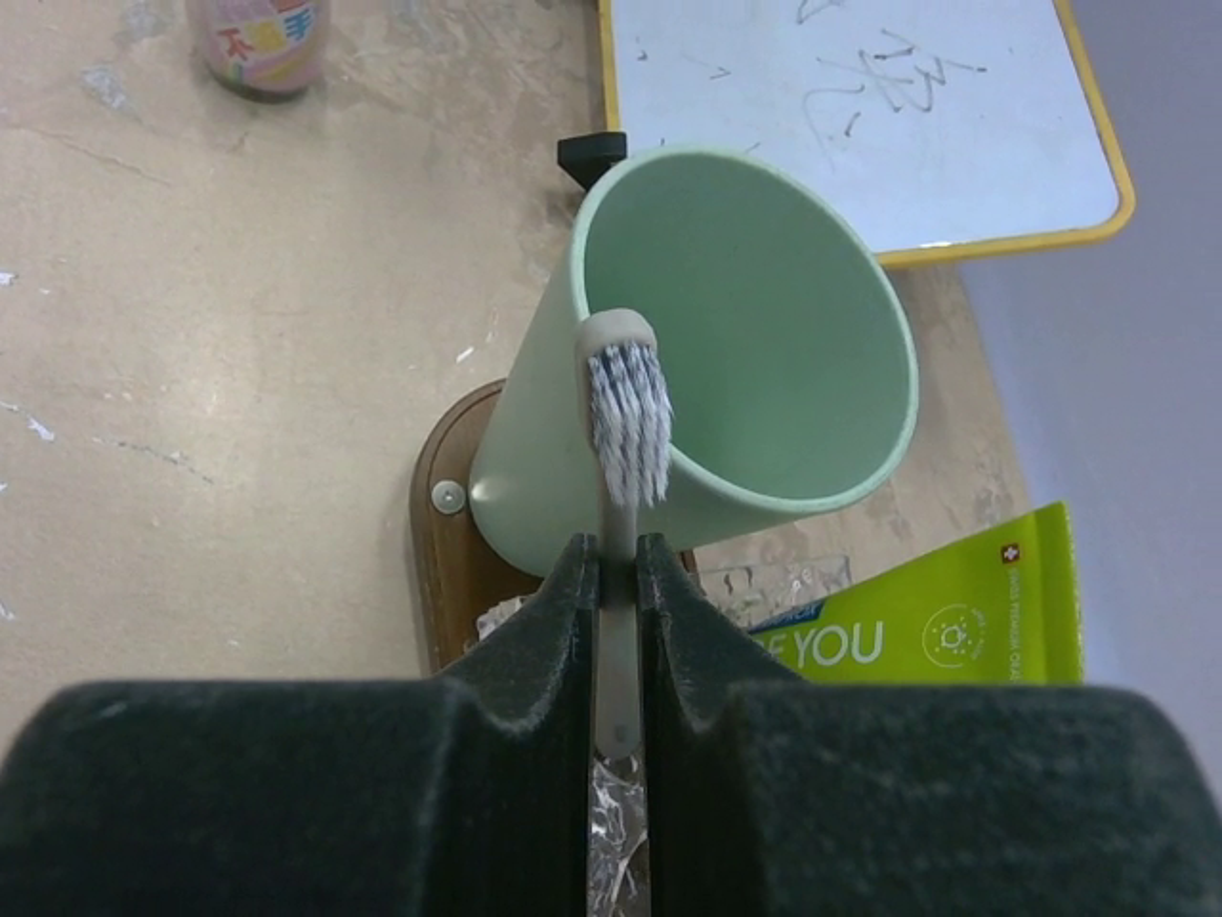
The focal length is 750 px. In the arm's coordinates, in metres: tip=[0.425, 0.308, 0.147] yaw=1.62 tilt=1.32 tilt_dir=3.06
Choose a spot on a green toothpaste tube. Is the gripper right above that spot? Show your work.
Green toothpaste tube: at (982, 612)
Where the gripper would land: (451, 647)
Offset right in the image ≈ 0.064 m
Offset up in the image ≈ -0.013 m, after correcting for the viewing angle (in raw pixels, the point is above the landing spot)
Image right, in the arm's axes = (cos(yaw), sin(yaw)) = (cos(1.62), sin(1.62)) = (-0.049, 0.999)
Image up, in the arm's axes = (-sin(yaw), cos(yaw)) = (-0.999, -0.049)
Move = offset right · image right + offset up · image up = 0.064 · (-0.049, 0.999) + (-0.013) · (-0.999, -0.049) = (0.010, 0.065) m
Goal = tip + move = (0.425, 0.308) + (0.010, 0.065) = (0.435, 0.373) m
Distance to move = √(0.010² + 0.065²) = 0.066 m
Lined up (within 0.02 m)? 0.066 ≥ 0.02, so no
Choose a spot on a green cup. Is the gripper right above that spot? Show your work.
Green cup: at (787, 354)
Where the gripper would land: (451, 647)
Offset right in the image ≈ 0.055 m
Offset up in the image ≈ 0.063 m
Image right, in the arm's axes = (cos(yaw), sin(yaw)) = (cos(1.62), sin(1.62)) = (-0.049, 0.999)
Image up, in the arm's axes = (-sin(yaw), cos(yaw)) = (-0.999, -0.049)
Move = offset right · image right + offset up · image up = 0.055 · (-0.049, 0.999) + 0.063 · (-0.999, -0.049) = (-0.066, 0.052) m
Goal = tip + move = (0.425, 0.308) + (-0.066, 0.052) = (0.359, 0.360) m
Distance to move = √((-0.066)² + 0.052²) = 0.084 m
Lined up (within 0.02 m)? 0.084 ≥ 0.02, so no
